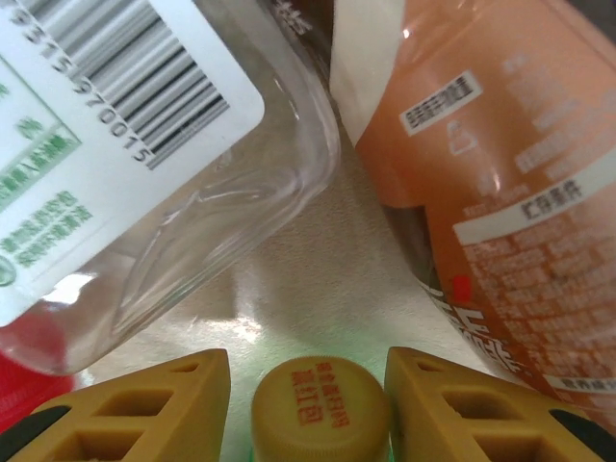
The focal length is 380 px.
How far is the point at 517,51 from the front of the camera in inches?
1.98

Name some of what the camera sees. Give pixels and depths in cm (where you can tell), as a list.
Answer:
- white label (96, 124): 4.7 cm
- clear bottle (250, 183)
- orange-labelled bottle (500, 192): 5.2 cm
- tan cap (321, 409): 7.4 cm

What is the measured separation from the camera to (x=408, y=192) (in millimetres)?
61

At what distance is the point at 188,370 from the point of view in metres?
0.081

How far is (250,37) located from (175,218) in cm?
2.9

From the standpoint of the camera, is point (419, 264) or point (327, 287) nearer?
point (419, 264)

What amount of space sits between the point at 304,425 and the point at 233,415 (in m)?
0.058

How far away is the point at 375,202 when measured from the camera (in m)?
0.100

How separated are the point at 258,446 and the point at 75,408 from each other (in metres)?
0.034

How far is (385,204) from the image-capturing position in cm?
6.9

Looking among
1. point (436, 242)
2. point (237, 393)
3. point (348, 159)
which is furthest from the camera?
point (237, 393)

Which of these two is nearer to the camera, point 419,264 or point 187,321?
point 419,264

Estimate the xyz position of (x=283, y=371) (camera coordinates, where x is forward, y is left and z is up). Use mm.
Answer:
(84, 5, -32)

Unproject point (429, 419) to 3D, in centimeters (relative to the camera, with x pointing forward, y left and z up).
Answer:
(6.3, -2.1, -3.2)

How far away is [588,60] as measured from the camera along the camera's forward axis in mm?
49

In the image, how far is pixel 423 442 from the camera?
2.64 inches

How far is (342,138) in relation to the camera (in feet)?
0.305

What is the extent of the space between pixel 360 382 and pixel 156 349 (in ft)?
0.201
